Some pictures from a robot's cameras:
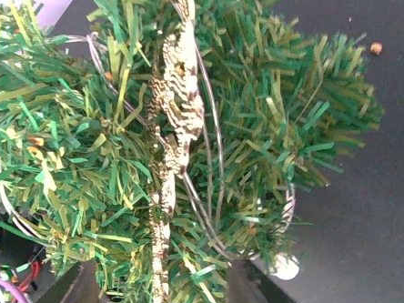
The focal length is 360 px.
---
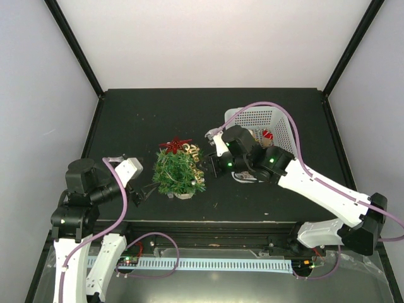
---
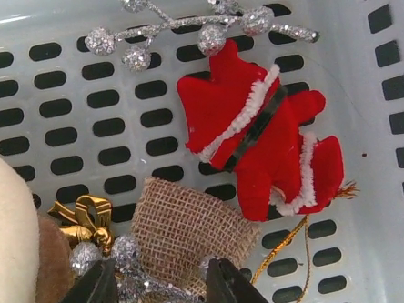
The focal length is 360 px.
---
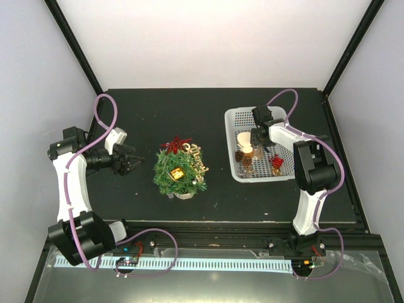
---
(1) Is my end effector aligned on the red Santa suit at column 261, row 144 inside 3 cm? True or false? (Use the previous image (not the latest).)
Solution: false
